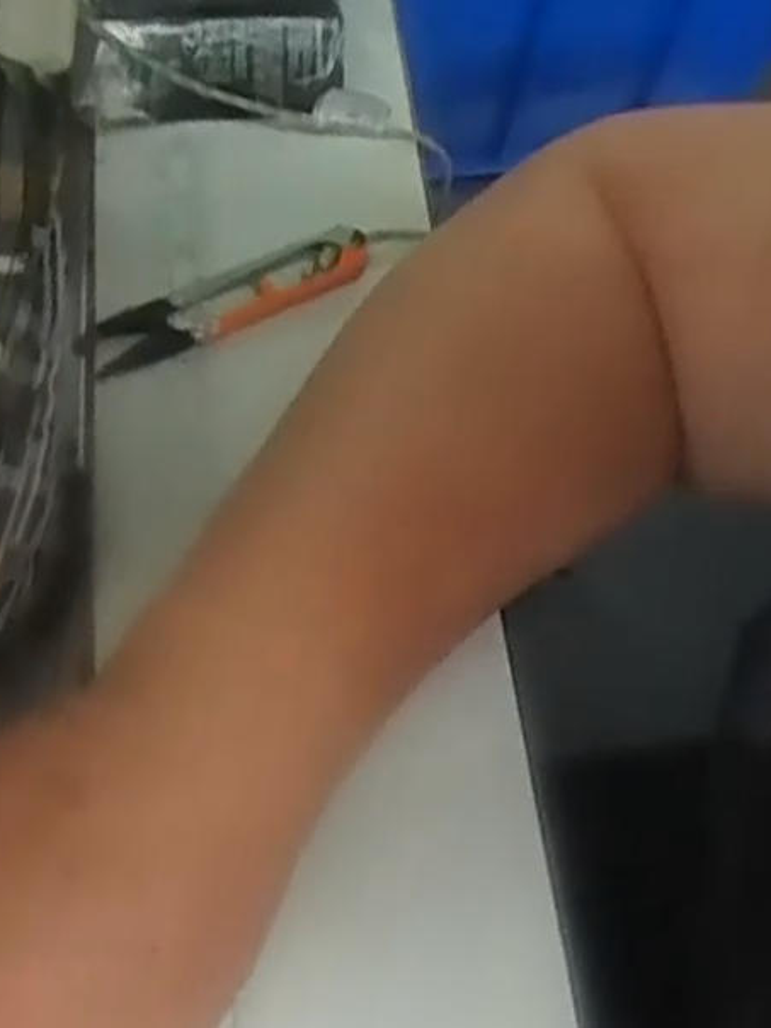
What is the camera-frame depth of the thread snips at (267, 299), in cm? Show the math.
Edge pixels: (98, 344), (367, 240)
Physical size across the line of sight ≈ 9.6 cm
Apparent size = sqrt((367 - 98)^2 + (344 - 240)^2) = 288 px
Focal length ≈ 1200 px
Distance = focal length * physical size / apparent size = 1200 * 9.6 / 288 = 40.0 cm
